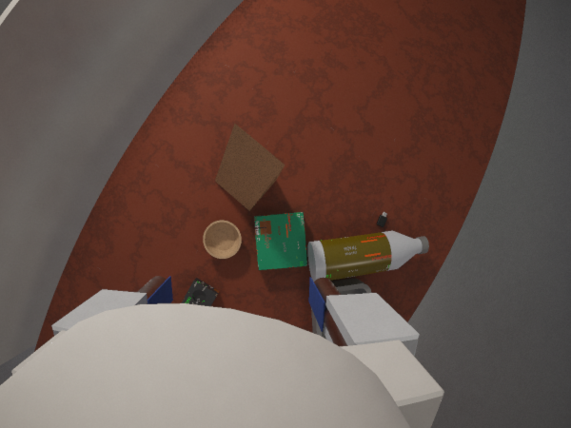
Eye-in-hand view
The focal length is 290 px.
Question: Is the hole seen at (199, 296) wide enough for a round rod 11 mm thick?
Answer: yes

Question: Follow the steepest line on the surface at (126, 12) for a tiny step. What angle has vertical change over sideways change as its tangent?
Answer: 90 degrees

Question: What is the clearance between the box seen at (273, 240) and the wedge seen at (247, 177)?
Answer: 11 mm

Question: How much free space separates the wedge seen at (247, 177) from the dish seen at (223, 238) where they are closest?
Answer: 36 mm

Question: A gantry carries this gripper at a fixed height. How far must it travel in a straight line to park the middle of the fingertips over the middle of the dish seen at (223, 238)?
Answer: 47 mm

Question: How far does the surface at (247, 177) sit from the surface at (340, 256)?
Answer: 177 mm

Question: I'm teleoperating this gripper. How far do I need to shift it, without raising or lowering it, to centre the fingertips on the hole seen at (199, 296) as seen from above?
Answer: 130 mm

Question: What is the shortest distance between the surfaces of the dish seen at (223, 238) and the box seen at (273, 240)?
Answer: 22 mm

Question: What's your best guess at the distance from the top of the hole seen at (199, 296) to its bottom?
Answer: 6 mm

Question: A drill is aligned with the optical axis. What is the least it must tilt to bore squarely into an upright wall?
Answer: 85 degrees

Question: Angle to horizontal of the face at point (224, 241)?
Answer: 0 degrees

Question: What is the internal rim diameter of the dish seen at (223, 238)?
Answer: 55 mm

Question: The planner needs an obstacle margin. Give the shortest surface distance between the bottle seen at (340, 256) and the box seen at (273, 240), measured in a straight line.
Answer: 5 mm

